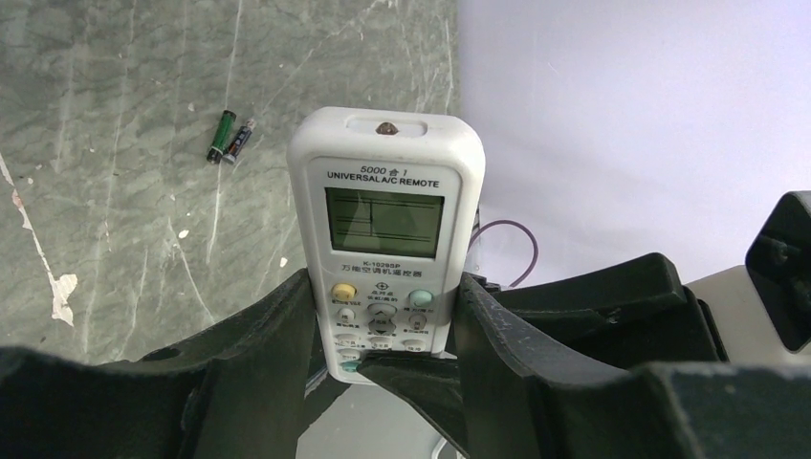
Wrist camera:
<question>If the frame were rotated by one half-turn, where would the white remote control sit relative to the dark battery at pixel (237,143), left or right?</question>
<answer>left</answer>
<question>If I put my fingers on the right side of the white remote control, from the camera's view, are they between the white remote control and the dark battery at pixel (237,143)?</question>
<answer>no</answer>
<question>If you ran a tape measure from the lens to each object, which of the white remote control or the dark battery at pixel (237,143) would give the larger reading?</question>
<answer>the dark battery</answer>
